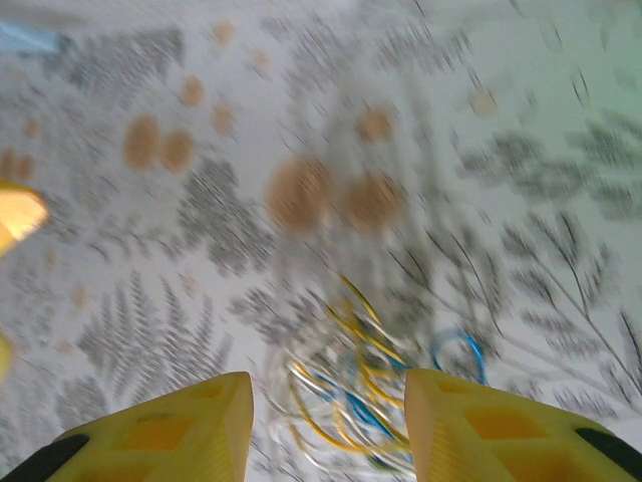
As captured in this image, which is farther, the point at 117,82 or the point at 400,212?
the point at 117,82

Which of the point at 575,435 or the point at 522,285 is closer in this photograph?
the point at 575,435

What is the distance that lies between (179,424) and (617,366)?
14.3 cm

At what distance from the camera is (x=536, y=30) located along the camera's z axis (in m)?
0.156

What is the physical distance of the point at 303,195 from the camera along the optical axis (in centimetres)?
20.5

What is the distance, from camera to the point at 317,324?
19.4 centimetres

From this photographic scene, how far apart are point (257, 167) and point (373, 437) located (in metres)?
0.151

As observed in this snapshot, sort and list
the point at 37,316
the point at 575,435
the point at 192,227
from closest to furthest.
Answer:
the point at 575,435 → the point at 192,227 → the point at 37,316

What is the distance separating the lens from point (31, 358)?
1.087 ft

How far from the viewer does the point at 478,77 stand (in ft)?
0.543

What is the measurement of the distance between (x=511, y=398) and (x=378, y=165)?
0.130 meters

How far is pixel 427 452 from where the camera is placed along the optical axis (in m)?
0.077

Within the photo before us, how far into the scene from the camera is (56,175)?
13.25 inches

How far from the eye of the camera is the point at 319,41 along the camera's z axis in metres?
0.208

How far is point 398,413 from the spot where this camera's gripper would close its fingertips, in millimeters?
92

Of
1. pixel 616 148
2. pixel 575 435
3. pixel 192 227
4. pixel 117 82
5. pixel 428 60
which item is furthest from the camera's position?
pixel 117 82

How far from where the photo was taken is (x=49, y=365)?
31.6 cm

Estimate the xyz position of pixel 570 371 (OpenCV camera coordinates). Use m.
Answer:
(0.089, 0.047, 0.140)

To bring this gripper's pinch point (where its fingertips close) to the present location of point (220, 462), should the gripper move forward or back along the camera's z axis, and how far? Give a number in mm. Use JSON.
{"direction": "back", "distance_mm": 25}

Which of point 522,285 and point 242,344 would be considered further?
point 242,344

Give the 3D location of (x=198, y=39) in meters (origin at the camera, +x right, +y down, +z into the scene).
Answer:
(-0.084, -0.133, 0.258)

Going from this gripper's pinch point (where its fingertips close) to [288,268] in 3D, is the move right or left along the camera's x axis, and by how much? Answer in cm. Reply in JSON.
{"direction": "left", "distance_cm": 2.0}

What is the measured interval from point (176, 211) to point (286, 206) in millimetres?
88

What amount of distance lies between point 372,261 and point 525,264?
0.209ft

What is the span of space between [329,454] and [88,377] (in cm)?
20.5

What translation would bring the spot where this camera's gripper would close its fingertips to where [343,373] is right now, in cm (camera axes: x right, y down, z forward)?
(0.8, 2.7, 9.2)

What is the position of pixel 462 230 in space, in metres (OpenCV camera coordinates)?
(0.058, -0.004, 0.163)
